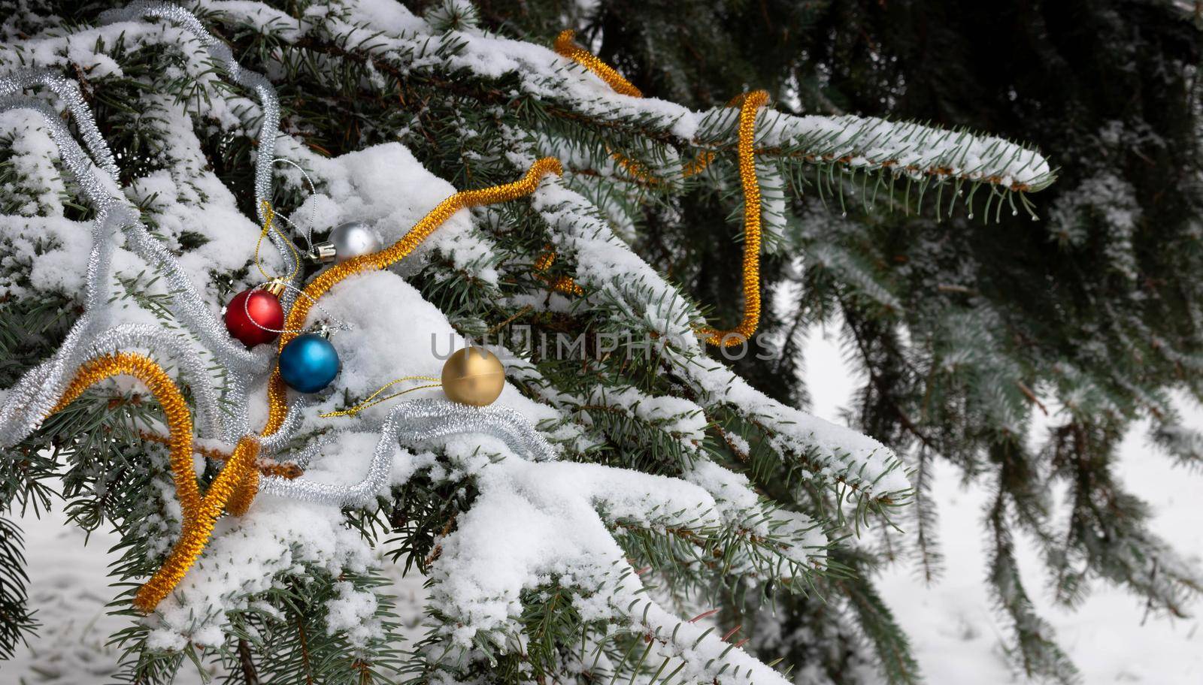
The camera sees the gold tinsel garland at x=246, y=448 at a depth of 61.8 cm.
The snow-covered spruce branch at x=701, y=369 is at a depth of 75.3 cm.
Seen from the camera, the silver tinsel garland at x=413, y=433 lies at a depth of 67.2 cm.
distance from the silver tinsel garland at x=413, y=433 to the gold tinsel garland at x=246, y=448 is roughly 11.1 cm
